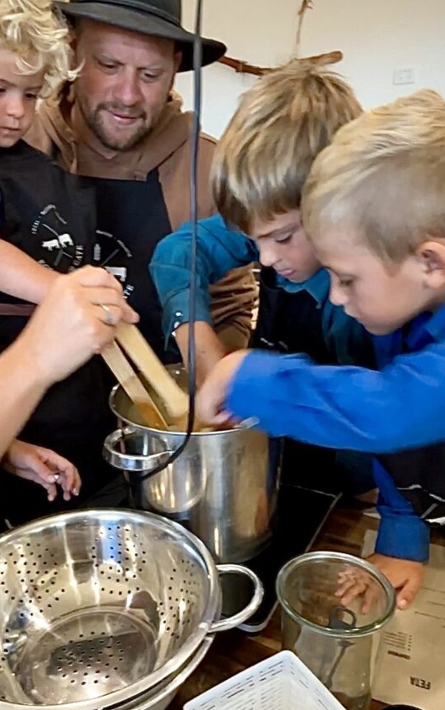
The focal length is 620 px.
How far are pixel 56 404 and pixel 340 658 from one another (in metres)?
0.66

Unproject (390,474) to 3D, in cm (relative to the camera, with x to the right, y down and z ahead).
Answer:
(20, 15, 75)

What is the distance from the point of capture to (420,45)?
3593 millimetres

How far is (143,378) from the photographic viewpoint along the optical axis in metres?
0.68

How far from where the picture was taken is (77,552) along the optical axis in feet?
2.10

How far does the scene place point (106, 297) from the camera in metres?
0.60

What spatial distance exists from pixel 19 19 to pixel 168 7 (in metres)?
0.32

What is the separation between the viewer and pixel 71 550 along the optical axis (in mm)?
636

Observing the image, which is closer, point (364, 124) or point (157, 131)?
point (364, 124)

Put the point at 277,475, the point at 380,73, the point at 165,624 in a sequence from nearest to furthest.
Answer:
1. the point at 165,624
2. the point at 277,475
3. the point at 380,73

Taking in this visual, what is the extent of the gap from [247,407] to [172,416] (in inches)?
3.7

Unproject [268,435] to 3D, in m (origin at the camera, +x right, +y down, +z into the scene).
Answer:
(0.05, 0.09, 0.65)

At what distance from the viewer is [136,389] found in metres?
0.66

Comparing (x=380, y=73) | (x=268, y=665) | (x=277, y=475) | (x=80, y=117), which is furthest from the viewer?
(x=380, y=73)

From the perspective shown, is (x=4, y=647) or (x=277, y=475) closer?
(x=4, y=647)

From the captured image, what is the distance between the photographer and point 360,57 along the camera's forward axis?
3787mm

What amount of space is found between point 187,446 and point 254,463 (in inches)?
3.3

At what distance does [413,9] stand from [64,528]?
12.3 feet

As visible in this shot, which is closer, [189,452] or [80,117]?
[189,452]

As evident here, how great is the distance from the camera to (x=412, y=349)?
29.0 inches

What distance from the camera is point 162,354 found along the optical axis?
1112 millimetres

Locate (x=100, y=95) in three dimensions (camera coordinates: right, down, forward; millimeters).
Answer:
(-212, -446, 1106)

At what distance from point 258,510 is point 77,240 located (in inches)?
23.6
